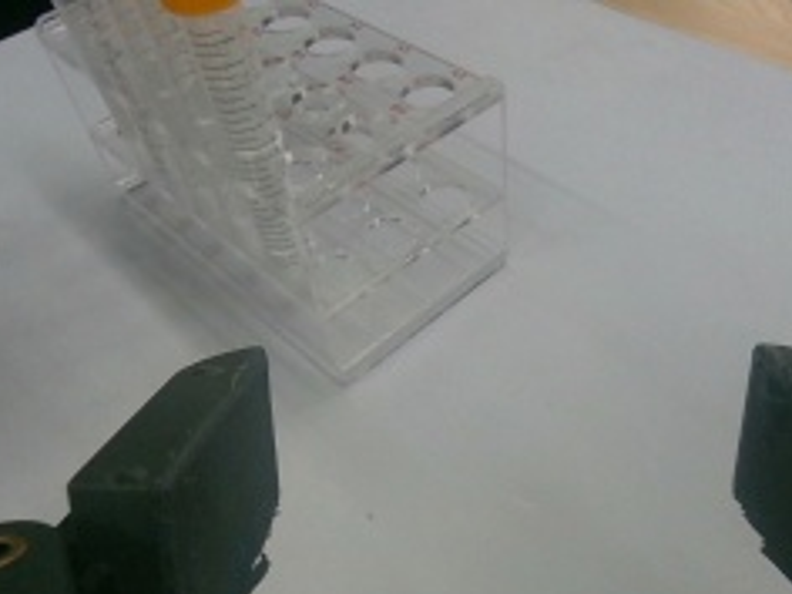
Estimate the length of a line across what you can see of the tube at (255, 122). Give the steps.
Actual span ≈ 1.5 cm
Edge pixels: (224, 136), (274, 115)
Apparent span = sqrt((274 - 224)^2 + (136 - 115)^2) = 54 px
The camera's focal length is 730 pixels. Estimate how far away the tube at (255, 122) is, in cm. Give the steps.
Distance from the camera = focal length * actual span / apparent span = 730 * 1.5 / 54 = 20.3 cm
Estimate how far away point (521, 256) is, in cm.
27.7
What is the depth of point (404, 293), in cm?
25.9
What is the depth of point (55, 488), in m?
0.227
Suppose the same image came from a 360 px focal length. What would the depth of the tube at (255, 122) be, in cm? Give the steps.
Distance from the camera = focal length * actual span / apparent span = 360 * 1.5 / 54 = 10.0 cm
